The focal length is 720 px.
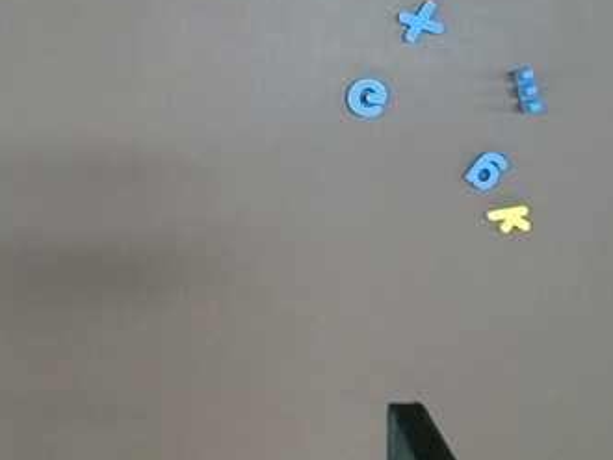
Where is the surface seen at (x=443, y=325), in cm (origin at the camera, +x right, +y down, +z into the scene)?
(11.6, 8.1, 65.4)

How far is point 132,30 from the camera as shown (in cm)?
57.1

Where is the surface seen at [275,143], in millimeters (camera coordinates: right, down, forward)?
(-27, -73, 604)

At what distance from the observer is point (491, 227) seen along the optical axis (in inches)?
25.14

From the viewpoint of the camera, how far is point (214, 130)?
0.60 metres

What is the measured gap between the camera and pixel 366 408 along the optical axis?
665 mm

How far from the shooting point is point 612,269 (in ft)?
2.15

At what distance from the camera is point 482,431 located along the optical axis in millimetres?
680

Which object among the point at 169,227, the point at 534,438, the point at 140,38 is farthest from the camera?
the point at 534,438

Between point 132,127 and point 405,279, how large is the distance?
268mm

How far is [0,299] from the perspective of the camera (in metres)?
0.61

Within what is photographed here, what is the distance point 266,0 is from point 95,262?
26.6 cm

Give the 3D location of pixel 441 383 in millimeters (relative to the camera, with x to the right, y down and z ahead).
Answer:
(116, 133, 666)

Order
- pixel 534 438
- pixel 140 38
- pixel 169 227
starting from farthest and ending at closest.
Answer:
1. pixel 534 438
2. pixel 169 227
3. pixel 140 38

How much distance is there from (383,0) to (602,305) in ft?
1.07

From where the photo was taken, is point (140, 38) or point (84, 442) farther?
point (84, 442)

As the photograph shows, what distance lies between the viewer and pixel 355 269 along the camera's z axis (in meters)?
0.64

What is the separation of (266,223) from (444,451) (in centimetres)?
49.0

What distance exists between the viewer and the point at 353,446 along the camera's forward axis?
26.45 inches

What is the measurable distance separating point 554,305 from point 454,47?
24.1cm

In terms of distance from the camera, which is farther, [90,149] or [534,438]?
[534,438]

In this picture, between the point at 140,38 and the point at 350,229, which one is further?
the point at 350,229

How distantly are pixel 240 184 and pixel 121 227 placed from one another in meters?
0.11
